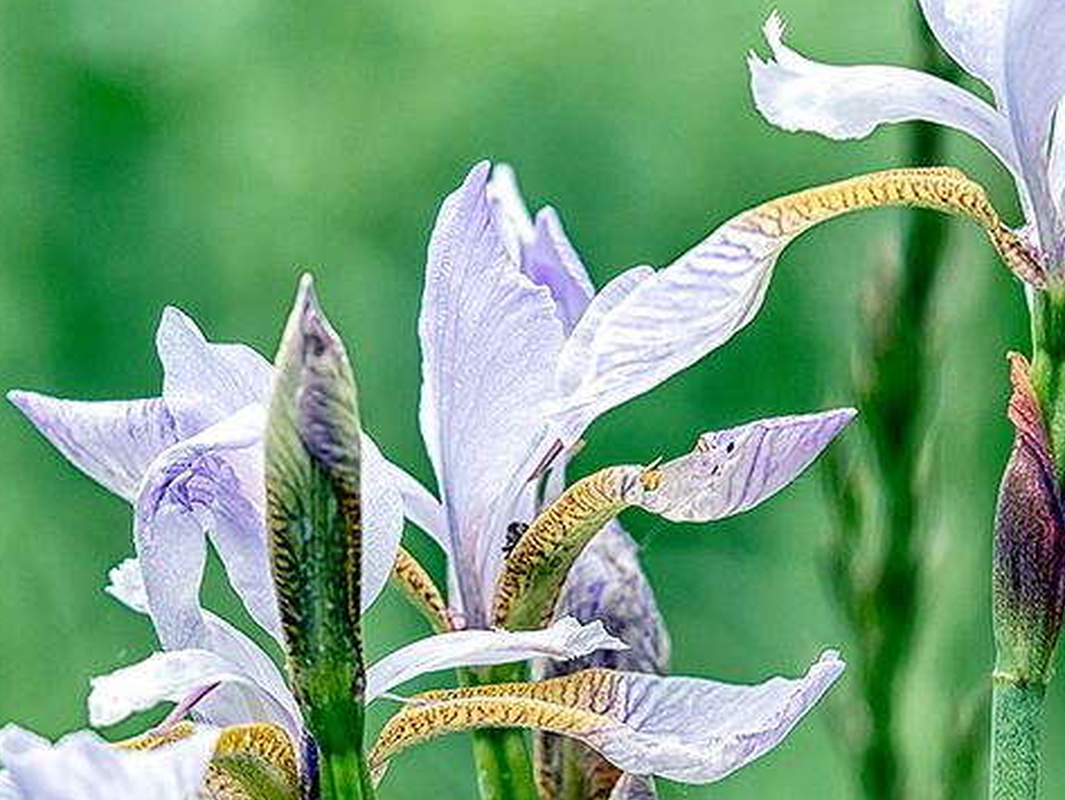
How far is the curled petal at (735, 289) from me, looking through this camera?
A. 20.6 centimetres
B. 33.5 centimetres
B. 33.5 centimetres
